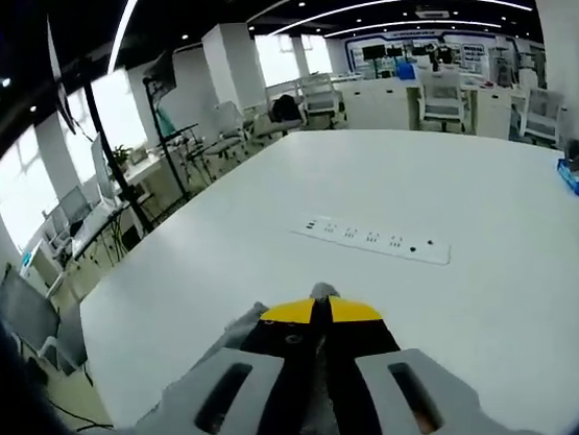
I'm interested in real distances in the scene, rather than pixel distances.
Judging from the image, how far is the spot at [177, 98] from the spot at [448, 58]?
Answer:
Around 6297 mm.
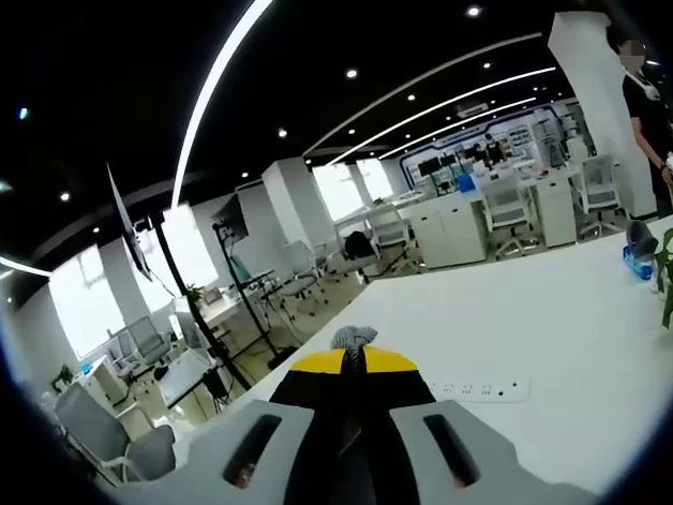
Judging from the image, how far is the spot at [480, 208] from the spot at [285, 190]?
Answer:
Around 3492 mm.
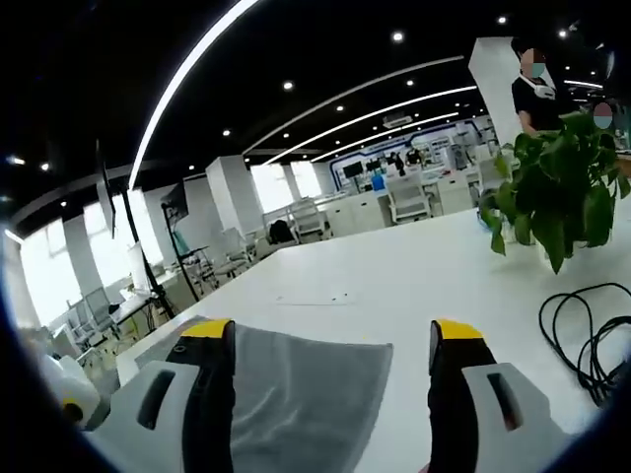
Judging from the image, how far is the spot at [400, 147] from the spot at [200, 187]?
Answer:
Around 5472 mm.
